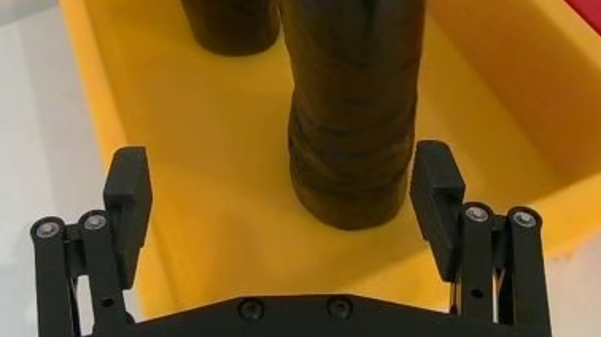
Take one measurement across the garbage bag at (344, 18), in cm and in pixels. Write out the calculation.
Actual span ≈ 3.9 cm
Edge pixels: (280, 11), (423, 28)
Span in the image = √((423 - 280)² + (28 - 11)²) = 144 px
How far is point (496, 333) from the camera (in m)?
0.106
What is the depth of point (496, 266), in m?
0.142
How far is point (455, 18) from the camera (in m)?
0.298
